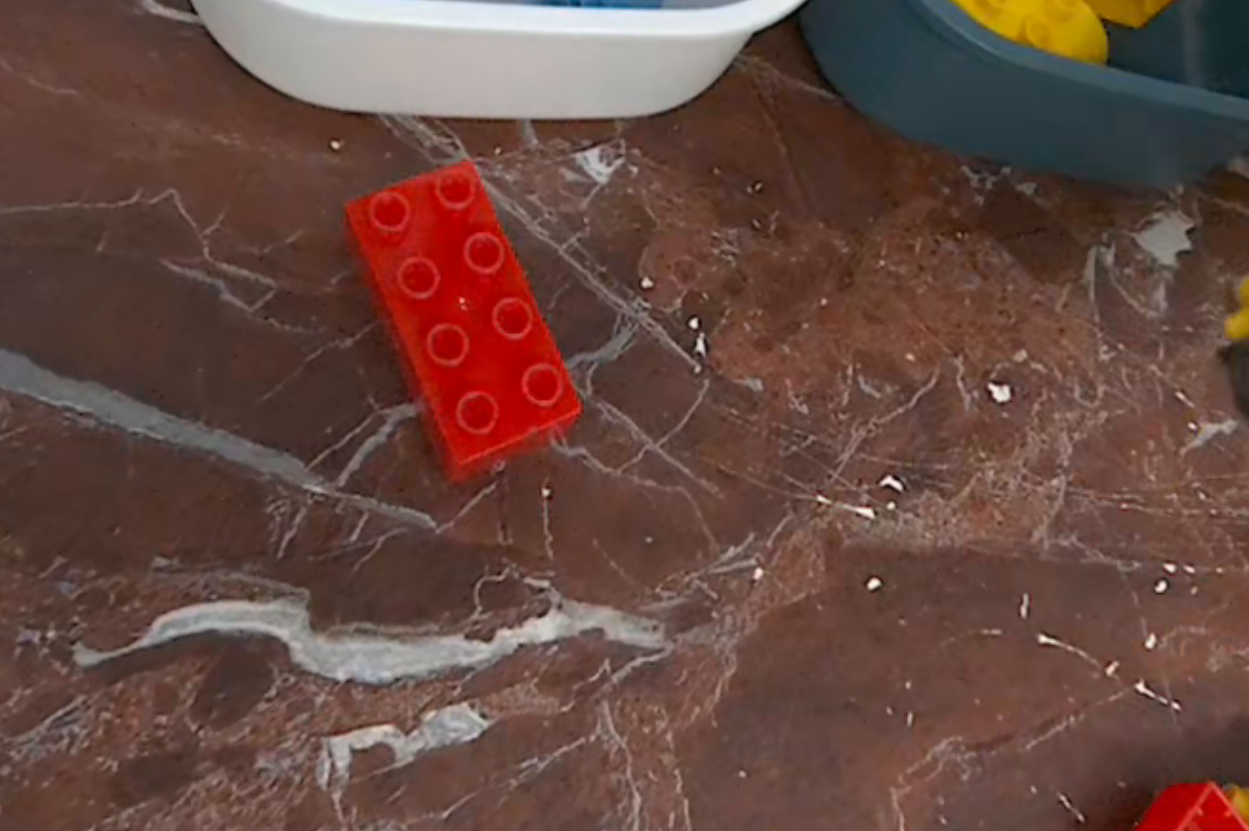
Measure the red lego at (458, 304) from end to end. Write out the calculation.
Actual size ~ 6.5 cm
Endpoints: (408, 181), (519, 450)
Apparent size = sqrt((519 - 408)**2 + (450 - 181)**2) = 291 px
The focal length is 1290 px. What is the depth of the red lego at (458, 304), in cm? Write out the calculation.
Depth = focal length * actual size / apparent size = 1290 * 6.5 / 291 = 28.8 cm
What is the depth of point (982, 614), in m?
0.330
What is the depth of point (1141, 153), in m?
0.341
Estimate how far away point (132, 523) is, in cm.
27.8
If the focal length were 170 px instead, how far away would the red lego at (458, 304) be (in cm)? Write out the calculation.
Depth = focal length * actual size / apparent size = 170 * 6.5 / 291 = 3.8 cm
